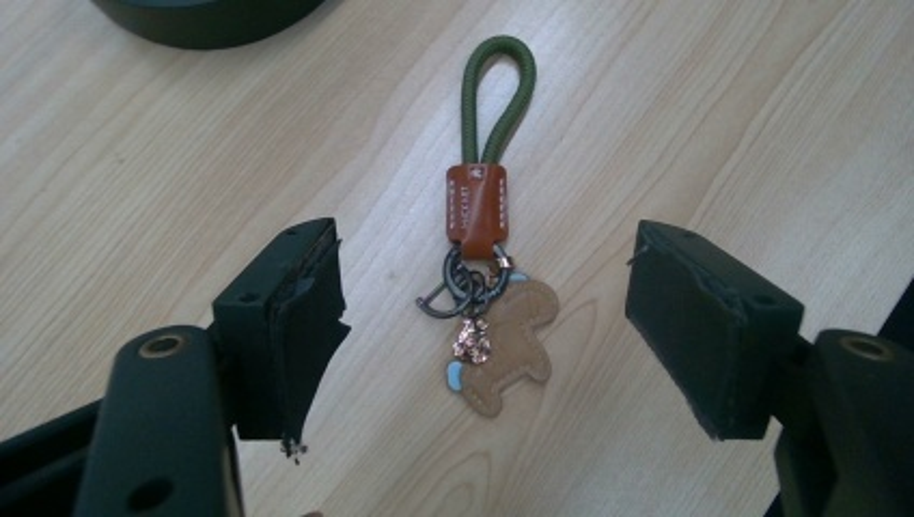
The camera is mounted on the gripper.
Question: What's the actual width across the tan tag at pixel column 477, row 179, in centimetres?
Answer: Maybe 2.5 cm.

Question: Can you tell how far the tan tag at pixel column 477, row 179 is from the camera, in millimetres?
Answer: Roughly 197 mm from the viewpoint.

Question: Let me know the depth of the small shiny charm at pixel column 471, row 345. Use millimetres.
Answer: Close to 194 mm.

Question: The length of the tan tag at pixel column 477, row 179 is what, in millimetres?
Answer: It's about 40 mm long.

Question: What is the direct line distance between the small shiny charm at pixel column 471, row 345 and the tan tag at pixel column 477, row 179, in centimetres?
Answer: approx 6.9 cm

